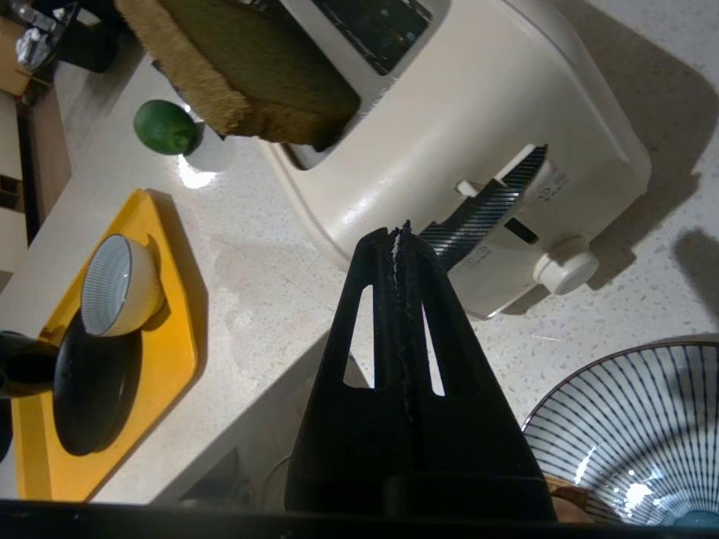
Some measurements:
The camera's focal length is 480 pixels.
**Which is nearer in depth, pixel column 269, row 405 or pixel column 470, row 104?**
Pixel column 470, row 104

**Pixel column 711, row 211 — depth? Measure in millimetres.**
Approximately 253 millimeters

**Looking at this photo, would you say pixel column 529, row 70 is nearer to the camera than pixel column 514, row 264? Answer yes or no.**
Yes

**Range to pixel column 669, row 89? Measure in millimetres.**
Approximately 282 millimeters

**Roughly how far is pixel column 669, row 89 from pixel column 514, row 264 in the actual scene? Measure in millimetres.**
Approximately 148 millimeters

